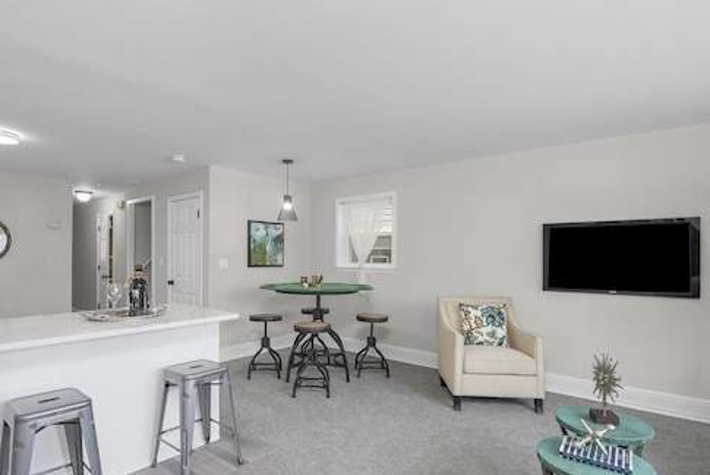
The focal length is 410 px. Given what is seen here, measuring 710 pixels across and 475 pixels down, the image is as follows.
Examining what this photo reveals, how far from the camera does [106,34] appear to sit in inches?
79.7

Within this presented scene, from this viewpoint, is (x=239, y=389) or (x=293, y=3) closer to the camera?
(x=293, y=3)

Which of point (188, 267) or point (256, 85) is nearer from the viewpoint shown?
point (256, 85)

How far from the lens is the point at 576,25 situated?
2059 mm

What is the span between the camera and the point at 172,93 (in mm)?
2752

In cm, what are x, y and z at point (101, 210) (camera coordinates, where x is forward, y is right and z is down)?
(730, -467, -49)

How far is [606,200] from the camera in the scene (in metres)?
3.90

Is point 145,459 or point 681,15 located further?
point 145,459

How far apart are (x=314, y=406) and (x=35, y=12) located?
3.22 meters

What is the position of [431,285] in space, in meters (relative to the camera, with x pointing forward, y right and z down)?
(4.92, 0.90, 0.58)

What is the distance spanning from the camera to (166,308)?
9.66 feet

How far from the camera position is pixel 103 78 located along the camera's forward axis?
2498 millimetres

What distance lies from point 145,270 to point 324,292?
3772 mm

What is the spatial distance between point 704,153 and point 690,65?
141 cm

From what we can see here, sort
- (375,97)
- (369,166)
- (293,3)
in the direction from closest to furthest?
(293,3), (375,97), (369,166)

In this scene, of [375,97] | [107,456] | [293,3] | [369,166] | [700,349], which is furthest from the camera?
[369,166]

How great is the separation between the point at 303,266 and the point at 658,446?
442cm

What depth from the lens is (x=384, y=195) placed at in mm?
5389

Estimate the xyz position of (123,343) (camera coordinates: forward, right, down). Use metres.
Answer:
(2.34, -1.38, 0.63)

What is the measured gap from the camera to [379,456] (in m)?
2.65

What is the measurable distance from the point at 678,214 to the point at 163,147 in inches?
187

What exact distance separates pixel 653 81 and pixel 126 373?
3715 mm

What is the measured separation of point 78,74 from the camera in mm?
2426
